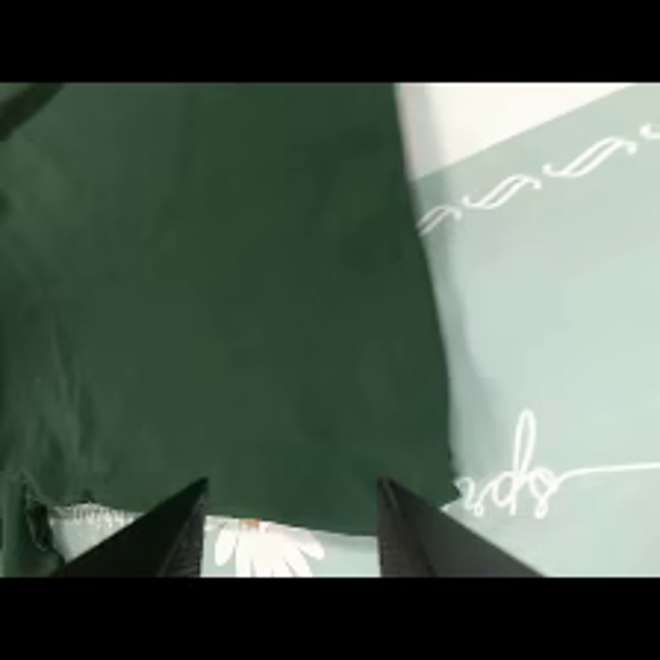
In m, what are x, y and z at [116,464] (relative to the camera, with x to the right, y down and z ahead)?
(-0.124, 0.071, 0.493)

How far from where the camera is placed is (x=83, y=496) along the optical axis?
522 millimetres

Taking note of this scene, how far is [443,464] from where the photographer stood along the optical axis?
0.320 m

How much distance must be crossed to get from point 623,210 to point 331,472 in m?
0.192

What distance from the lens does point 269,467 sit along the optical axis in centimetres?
39.7

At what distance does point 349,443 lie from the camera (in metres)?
0.356

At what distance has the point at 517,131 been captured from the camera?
10.79 inches

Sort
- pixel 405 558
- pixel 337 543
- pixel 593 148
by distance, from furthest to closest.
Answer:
pixel 337 543 → pixel 593 148 → pixel 405 558

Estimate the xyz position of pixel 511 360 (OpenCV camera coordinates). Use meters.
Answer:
(0.096, -0.002, 0.290)

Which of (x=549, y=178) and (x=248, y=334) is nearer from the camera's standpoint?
(x=549, y=178)

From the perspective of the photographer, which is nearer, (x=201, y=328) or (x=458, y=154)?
(x=458, y=154)

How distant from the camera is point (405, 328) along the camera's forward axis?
322 mm

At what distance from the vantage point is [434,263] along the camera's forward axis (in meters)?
0.307

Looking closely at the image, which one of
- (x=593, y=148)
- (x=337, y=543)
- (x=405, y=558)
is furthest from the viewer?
(x=337, y=543)

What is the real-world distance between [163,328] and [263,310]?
92mm

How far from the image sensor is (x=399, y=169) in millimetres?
310

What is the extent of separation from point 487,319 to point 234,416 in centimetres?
17.4

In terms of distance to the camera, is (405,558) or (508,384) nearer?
(405,558)

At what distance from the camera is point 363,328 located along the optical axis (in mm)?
338

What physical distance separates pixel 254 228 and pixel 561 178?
0.167 m

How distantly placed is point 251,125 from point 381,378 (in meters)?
0.154

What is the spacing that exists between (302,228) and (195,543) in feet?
0.704

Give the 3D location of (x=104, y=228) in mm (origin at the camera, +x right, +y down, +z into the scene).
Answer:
(-126, -96, 469)
